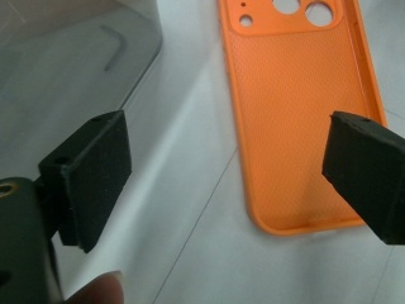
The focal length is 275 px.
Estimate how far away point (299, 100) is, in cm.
14.6
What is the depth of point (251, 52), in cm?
15.0
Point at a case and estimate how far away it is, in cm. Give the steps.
Pixel: (301, 108)
Opposite edges: (235, 121), (380, 99)
Size in the image = √((380 − 235)² + (121 − 99)²) = 147 px
Actual size ≈ 7.7 cm
Distance = focal length × actual size / size in the image = 275 × 7.7 / 147 = 14.4 cm
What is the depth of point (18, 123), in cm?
13.9
